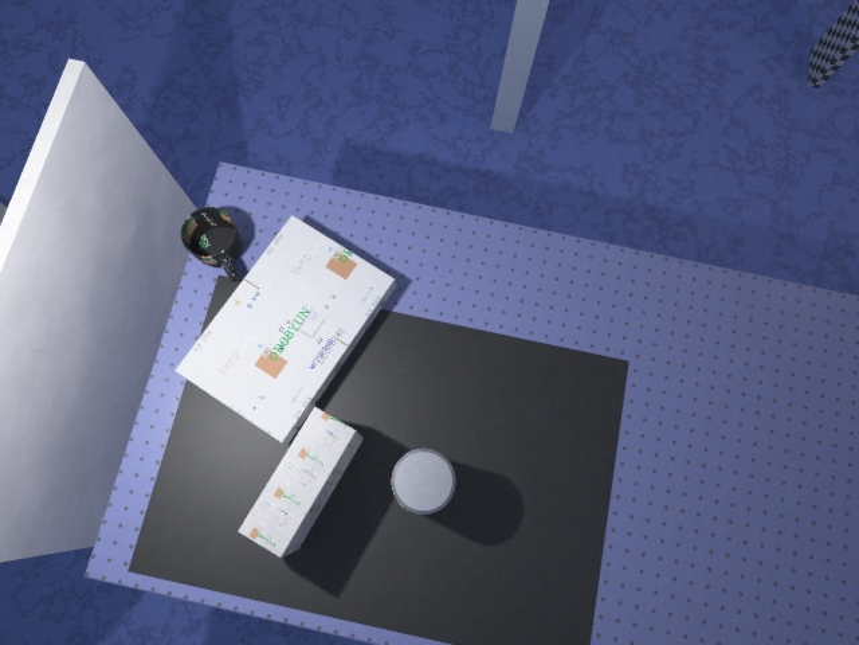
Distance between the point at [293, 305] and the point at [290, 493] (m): 0.255m
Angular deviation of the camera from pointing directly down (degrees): 14 deg
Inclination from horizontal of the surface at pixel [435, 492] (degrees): 0 deg
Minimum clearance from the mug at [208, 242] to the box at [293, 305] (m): 0.009m
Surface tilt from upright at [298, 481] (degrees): 90 deg
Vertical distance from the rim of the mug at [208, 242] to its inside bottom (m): 0.054m
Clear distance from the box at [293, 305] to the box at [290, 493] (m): 0.023m
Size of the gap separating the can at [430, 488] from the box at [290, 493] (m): 0.059m
